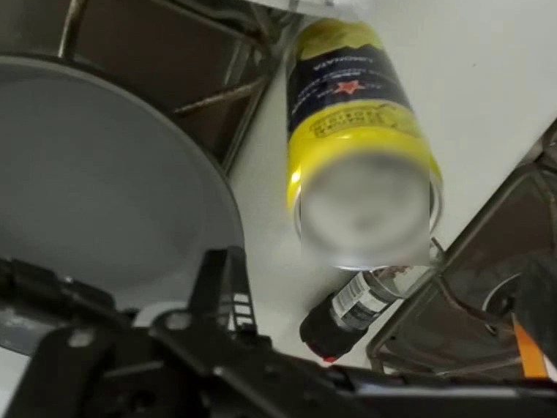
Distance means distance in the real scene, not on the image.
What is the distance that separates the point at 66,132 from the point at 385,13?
0.612ft

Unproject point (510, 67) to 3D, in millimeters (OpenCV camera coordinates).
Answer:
(130, -80, 305)

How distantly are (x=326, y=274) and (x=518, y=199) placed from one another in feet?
0.47

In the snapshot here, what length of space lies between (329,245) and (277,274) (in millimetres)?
198

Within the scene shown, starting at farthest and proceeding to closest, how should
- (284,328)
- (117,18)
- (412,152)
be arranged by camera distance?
(284,328)
(117,18)
(412,152)

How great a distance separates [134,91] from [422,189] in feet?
0.45

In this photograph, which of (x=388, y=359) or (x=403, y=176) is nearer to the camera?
(x=403, y=176)

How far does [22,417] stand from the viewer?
0.09 metres

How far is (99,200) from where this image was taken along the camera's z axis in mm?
326

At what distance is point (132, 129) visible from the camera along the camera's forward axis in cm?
29.6

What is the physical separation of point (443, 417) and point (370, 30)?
0.23 m

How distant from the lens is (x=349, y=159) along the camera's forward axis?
187 millimetres

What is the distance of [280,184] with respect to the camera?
0.35 meters

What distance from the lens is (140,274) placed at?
355 millimetres

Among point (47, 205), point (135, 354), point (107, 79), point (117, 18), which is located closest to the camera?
point (135, 354)

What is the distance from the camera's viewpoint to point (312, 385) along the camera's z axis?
0.287 ft

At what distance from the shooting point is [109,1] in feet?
0.96

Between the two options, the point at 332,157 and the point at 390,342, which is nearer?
the point at 332,157

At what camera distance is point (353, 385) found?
101 mm

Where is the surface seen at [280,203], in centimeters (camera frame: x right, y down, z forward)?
(0.1, -0.4, 36.3)

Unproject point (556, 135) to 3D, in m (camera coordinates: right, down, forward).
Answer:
(0.169, -0.045, 0.329)

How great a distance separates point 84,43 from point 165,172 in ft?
0.28
